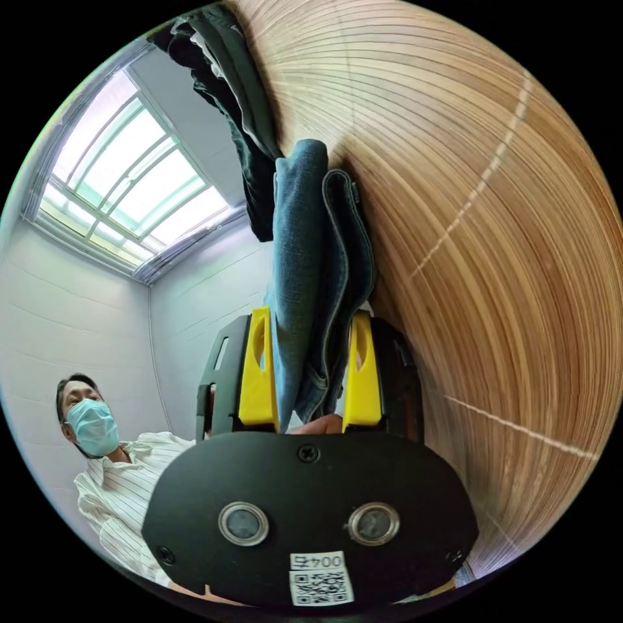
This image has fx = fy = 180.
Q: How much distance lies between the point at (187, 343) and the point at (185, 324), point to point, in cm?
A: 28.0
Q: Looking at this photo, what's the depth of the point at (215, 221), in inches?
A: 87.2
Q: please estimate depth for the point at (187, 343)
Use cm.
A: 215.3
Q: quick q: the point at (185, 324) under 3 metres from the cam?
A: Yep
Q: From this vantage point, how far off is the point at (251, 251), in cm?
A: 230.5
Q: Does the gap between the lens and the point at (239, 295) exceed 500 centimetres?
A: Nope
